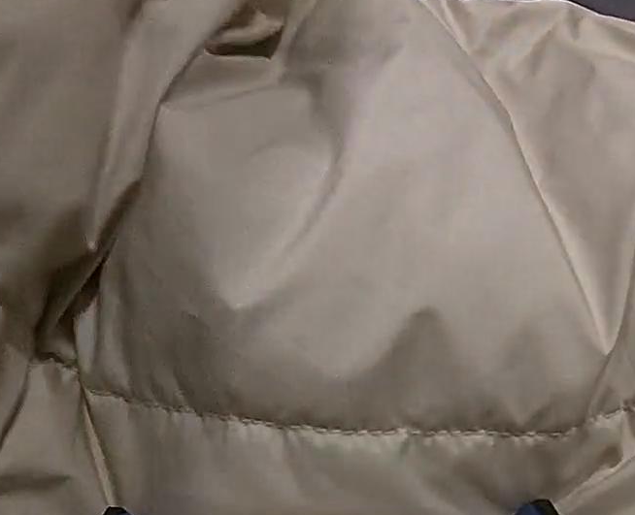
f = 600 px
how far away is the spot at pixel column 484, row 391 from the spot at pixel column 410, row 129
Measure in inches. 2.3
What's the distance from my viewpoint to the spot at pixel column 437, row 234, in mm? 113
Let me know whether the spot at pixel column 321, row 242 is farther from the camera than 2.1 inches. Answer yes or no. Yes.
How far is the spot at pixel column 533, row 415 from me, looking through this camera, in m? 0.105
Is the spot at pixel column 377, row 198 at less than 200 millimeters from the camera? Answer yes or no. Yes.
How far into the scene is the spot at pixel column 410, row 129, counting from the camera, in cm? 12.6
